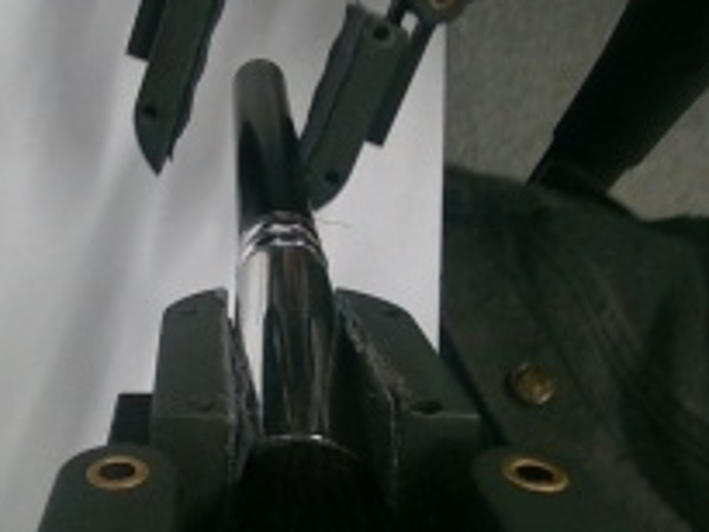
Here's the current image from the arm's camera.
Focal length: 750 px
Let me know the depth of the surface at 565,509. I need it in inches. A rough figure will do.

It's about 3 in away.

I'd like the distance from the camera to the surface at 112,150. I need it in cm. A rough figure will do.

20 cm or so.

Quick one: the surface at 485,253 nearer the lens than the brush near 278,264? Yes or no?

no

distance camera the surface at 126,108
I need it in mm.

210 mm, roughly.

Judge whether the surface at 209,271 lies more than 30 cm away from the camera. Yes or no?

no

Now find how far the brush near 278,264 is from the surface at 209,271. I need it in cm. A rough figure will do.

They're about 10 cm apart.

